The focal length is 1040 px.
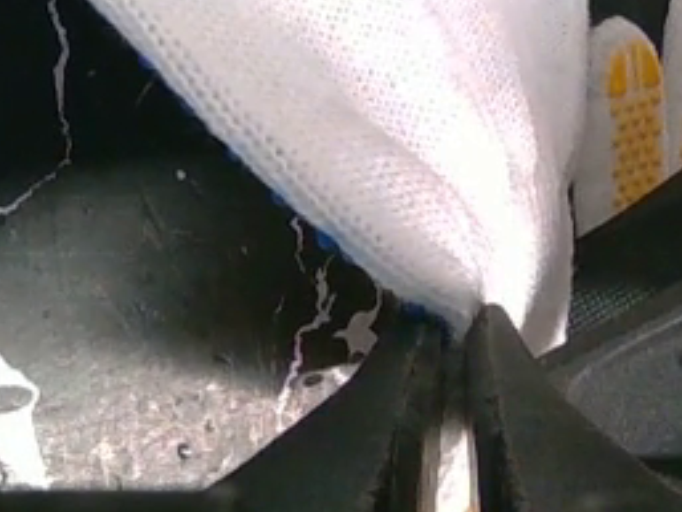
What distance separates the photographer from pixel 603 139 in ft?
0.721

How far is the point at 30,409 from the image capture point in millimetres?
172

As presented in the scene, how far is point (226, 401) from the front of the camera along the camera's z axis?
0.192 meters

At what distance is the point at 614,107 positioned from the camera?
0.218 metres

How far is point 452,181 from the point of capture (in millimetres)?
163

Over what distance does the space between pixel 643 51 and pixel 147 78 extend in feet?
0.364

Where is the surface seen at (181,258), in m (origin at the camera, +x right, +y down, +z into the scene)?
(-0.026, 0.000, 0.180)

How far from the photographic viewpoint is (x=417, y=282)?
0.489 feet

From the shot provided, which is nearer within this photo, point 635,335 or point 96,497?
point 96,497

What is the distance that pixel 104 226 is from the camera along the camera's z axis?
17.0cm

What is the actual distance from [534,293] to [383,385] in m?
0.073

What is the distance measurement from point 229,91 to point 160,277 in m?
0.040

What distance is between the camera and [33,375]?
0.170m

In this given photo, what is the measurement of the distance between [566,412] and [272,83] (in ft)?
0.250

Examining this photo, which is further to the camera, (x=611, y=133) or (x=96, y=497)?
(x=611, y=133)

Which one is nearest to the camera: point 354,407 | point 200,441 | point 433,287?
point 354,407

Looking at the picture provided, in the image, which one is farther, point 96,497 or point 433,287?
point 433,287

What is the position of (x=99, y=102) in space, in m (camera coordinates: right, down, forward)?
(-0.037, -0.024, 0.164)

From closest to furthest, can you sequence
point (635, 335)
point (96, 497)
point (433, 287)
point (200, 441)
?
point (96, 497) < point (433, 287) < point (635, 335) < point (200, 441)

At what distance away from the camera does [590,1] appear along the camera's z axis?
8.58 inches

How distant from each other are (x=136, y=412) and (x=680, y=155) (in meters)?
0.136

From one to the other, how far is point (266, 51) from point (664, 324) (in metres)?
0.078

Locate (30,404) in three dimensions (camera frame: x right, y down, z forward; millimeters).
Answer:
(-48, 23, 171)
